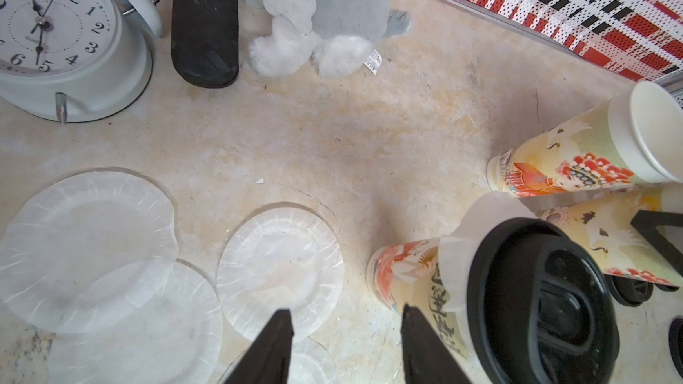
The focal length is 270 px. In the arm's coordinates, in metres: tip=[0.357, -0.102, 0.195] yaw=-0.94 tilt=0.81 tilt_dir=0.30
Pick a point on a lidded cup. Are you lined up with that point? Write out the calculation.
Lidded cup: at (412, 277)
Going straight down, the gripper lands at: (284, 280)
Error right in the picture ~ 0.082 m
Error up in the picture ~ 0.007 m
Picture right, in the arm's axes = (cos(yaw), sin(yaw)) = (cos(-0.94), sin(-0.94)) = (0.590, -0.808)
Picture up, in the arm's axes = (-sin(yaw), cos(yaw)) = (0.808, 0.590)
Move = error right * picture right + error up * picture up = 0.082 * (0.590, -0.808) + 0.007 * (0.808, 0.590) = (0.054, -0.062) m
New position = tip + move = (0.357, -0.102) + (0.054, -0.062) = (0.411, -0.164) m
Length of the move = sqrt(0.054**2 + (-0.062)**2) = 0.082 m
Lined up (within 0.02 m)? 0.082 >= 0.02, so no
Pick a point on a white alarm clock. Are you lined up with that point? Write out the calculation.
White alarm clock: at (42, 26)
Going straight down, the gripper lands at: (284, 280)
Error right in the picture ~ -0.202 m
Error up in the picture ~ 0.182 m
Picture right, in the arm's axes = (cos(yaw), sin(yaw)) = (cos(-0.94), sin(-0.94)) = (0.590, -0.808)
Picture up, in the arm's axes = (-sin(yaw), cos(yaw)) = (0.808, 0.590)
Move = error right * picture right + error up * picture up = -0.202 * (0.590, -0.808) + 0.182 * (0.808, 0.590) = (0.028, 0.271) m
New position = tip + move = (0.357, -0.102) + (0.028, 0.271) = (0.385, 0.169) m
Length of the move = sqrt(0.028**2 + 0.271**2) = 0.272 m
Lined up (within 0.02 m)? 0.272 >= 0.02, so no
